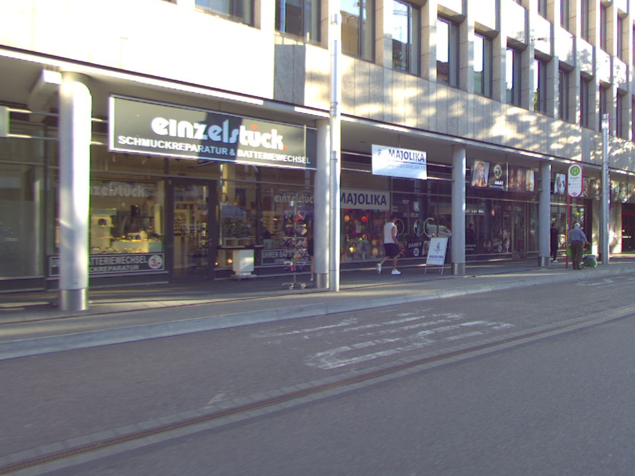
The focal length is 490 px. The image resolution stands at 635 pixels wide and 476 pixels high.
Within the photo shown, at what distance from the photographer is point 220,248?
13.8 meters

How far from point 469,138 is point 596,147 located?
824 centimetres

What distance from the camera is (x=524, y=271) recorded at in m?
14.4

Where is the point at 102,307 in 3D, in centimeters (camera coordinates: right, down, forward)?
(-360, 112, 866)

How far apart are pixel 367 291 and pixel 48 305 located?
5.76 m

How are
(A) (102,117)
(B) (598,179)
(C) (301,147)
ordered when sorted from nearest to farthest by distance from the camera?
(A) (102,117) → (C) (301,147) → (B) (598,179)

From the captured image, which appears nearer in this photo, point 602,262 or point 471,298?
point 471,298

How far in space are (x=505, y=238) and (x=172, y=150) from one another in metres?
16.1

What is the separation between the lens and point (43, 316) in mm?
7943

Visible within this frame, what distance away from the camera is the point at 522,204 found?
2365 centimetres

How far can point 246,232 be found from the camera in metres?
14.0

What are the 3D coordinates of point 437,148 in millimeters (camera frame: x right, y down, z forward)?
(3950, -2829, 15670)

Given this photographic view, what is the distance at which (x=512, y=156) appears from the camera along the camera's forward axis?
17.0 meters

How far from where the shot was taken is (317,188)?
1137cm

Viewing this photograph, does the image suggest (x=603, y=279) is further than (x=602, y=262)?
No

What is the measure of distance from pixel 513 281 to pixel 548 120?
24.4 feet

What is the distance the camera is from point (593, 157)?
18511 millimetres

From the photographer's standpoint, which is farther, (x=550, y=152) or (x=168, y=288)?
(x=550, y=152)

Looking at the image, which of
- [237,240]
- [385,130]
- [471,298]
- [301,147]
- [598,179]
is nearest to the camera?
[471,298]

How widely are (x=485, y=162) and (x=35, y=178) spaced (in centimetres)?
1207

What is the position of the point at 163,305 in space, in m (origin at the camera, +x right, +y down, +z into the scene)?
(-2.71, 1.15, 9.04)

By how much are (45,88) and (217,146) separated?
295cm

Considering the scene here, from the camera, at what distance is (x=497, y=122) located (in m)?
14.8
